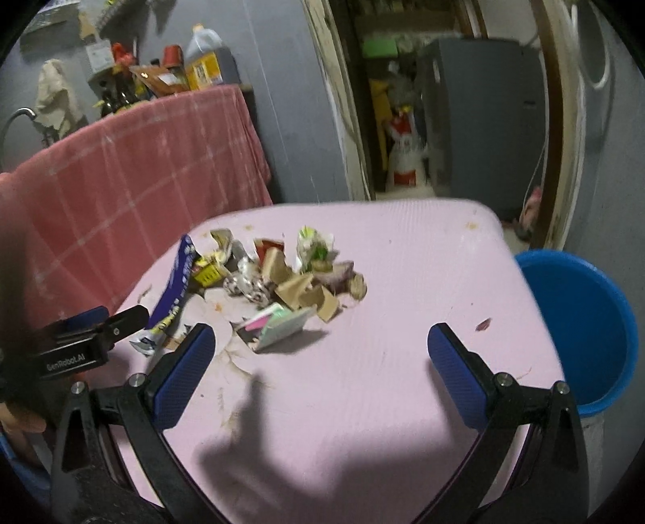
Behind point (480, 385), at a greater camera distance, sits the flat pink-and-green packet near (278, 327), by 8.7 cm.
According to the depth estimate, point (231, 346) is 16.2 cm from the camera.
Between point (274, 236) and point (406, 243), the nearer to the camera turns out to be point (406, 243).
